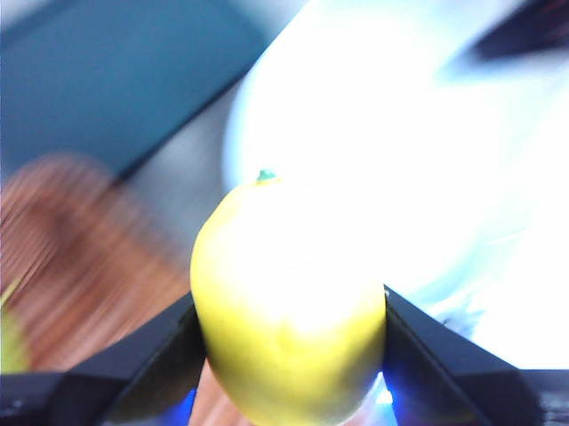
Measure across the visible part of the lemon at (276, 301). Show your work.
Physical span ≈ 5.2 cm
Endpoints: (194, 301), (385, 301)
Span in the image = 385 - 194 = 191 px
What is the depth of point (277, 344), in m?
0.096
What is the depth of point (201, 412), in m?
0.266
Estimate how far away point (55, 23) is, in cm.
34.8
